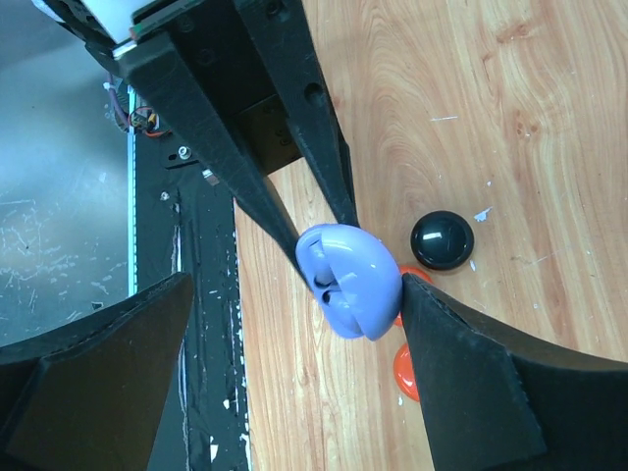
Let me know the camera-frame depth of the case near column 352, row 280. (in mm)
140 millimeters
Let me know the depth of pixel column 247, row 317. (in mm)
361 millimeters
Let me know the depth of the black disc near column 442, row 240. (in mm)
302 millimeters
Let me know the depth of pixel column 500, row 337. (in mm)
85 millimeters
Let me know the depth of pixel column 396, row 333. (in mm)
319 millimeters
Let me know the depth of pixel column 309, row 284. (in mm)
154 millimeters
